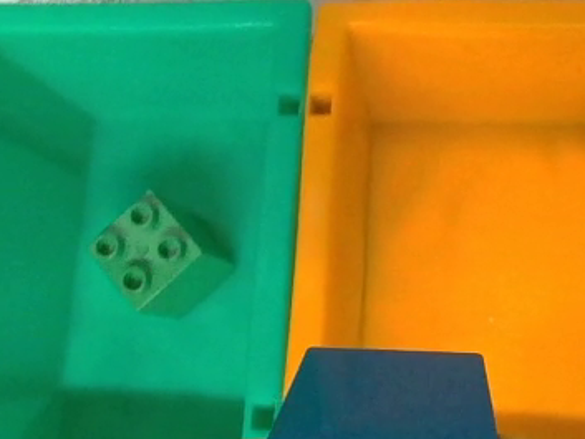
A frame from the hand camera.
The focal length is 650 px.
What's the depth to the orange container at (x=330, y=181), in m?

0.183 m

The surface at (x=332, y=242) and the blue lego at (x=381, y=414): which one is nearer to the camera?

the blue lego at (x=381, y=414)

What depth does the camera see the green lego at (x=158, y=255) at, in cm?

22.9 cm

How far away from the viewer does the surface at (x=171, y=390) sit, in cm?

26.1 cm

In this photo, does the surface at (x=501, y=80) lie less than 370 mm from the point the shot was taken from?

yes

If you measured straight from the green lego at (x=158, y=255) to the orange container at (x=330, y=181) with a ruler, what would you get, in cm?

7.6 cm

